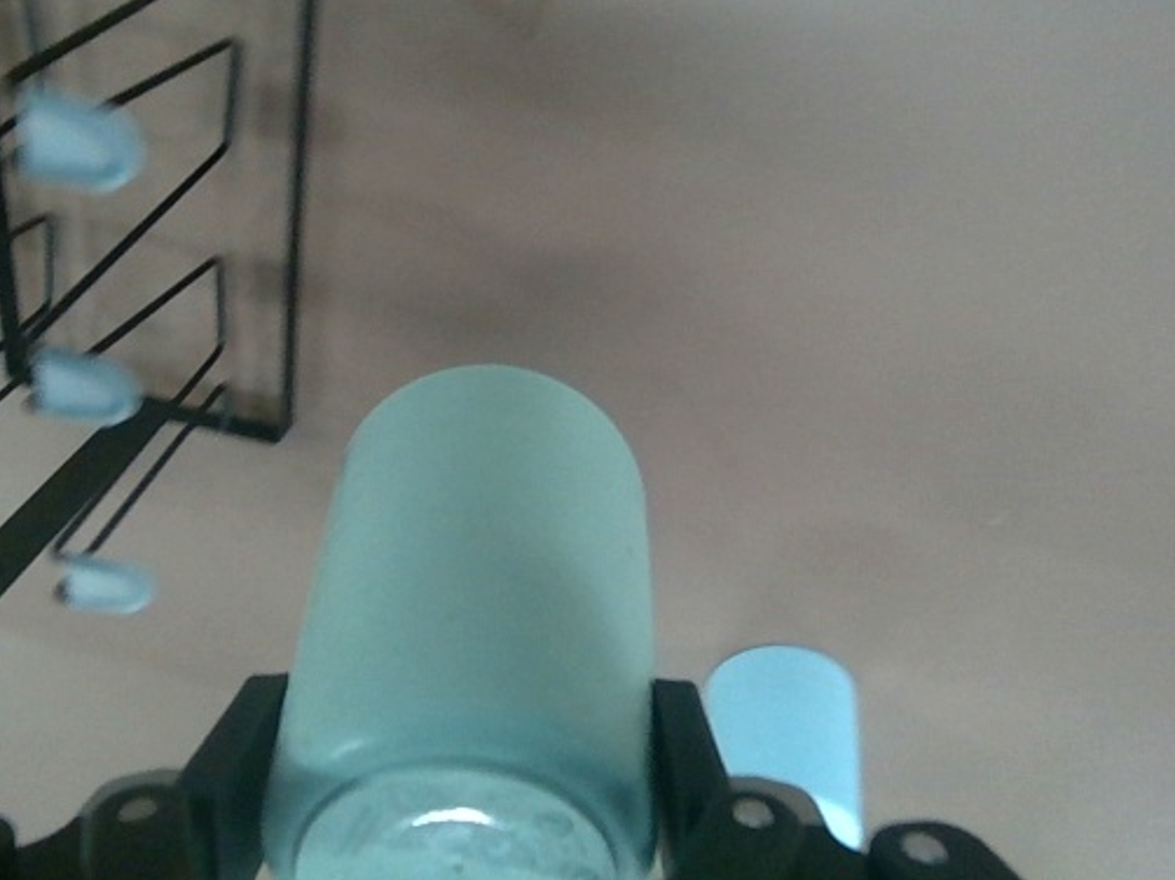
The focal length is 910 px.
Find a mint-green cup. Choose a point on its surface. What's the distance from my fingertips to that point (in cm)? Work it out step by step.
Where the fingertips would meet: at (477, 721), depth ≈ 16.4 cm
Mint-green cup: at (462, 796), depth ≈ 11.8 cm
Forward = object depth - fingertip depth = 11.8 - 16.4 = -4.6 cm
Right of the fingertips ≈ 0.1 cm
Down from the fingertips ≈ -0.7 cm
Straight-line distance = sqrt(forward^2 + right^2 + down^2) = sqrt((-4.6)^2 + 0.1^2 + (-0.7)^2) = 4.7 cm
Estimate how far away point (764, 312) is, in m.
0.364
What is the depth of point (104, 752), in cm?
56.6
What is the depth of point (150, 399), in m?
0.417
